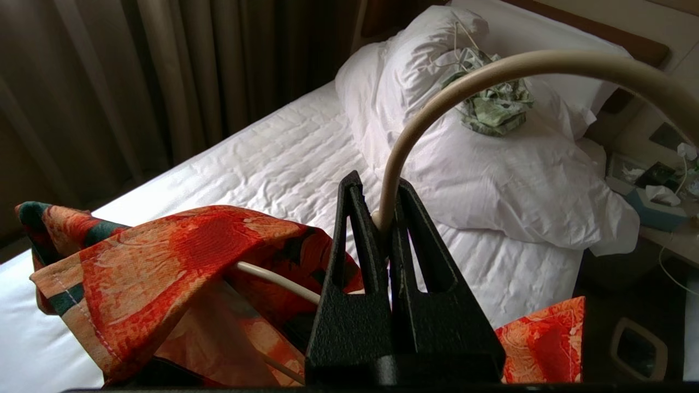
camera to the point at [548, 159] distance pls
3.5 ft
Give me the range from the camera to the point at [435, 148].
3.6 ft
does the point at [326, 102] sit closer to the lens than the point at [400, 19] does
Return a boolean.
true
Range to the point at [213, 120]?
6.7 ft
